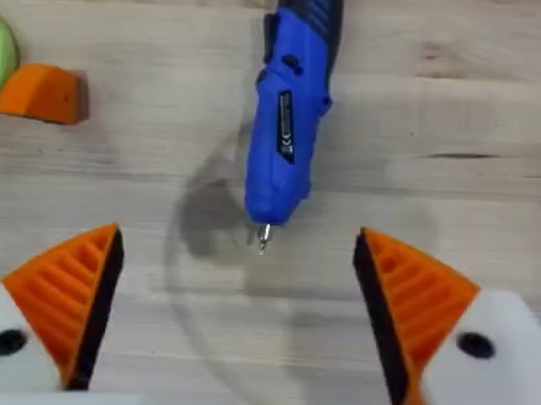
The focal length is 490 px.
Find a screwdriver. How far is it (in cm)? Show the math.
Pixel: (303, 27)
Edges: (255, 113), (318, 120)
Size in pixels = √((318 − 255)² + (120 − 113)²) = 63 px
Real size ≈ 4.4 cm
Depth = focal length × real size ÷ size in pixels = 490 × 4.4 ÷ 63 = 34.2 cm
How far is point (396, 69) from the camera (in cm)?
37.2
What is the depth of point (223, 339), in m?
0.401
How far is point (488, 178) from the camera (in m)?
0.378
